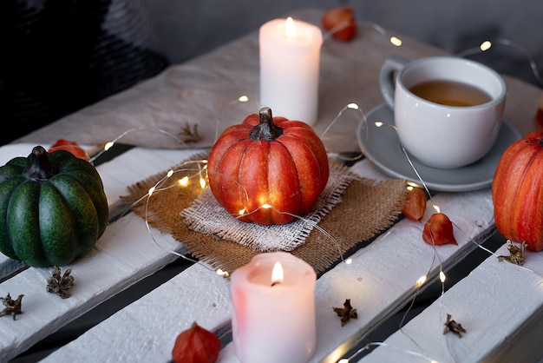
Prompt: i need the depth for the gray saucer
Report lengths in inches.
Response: 36.5

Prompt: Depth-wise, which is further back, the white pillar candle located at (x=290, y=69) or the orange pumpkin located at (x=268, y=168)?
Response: white pillar candle

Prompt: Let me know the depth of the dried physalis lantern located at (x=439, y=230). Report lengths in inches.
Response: 33.7

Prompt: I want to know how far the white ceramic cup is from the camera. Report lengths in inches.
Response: 35.3

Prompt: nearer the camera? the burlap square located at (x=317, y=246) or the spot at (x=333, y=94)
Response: burlap square located at (x=317, y=246)

